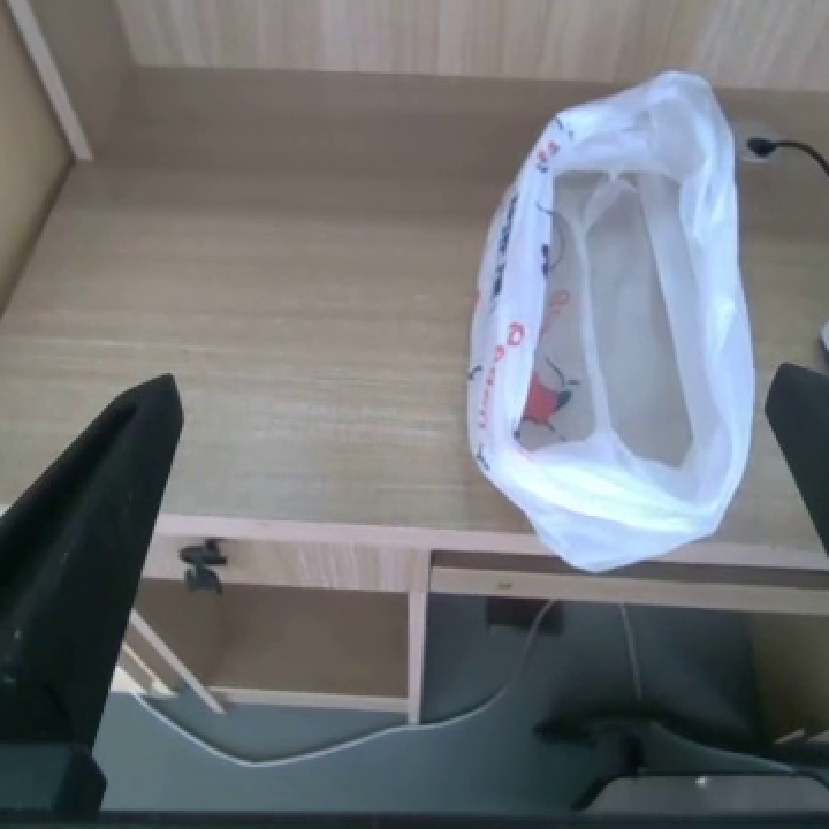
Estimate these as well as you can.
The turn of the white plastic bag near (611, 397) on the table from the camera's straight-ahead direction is 6°.
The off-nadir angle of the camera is 35°.
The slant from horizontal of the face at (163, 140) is 0°.
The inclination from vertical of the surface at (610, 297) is 86°.
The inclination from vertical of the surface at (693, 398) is 5°.
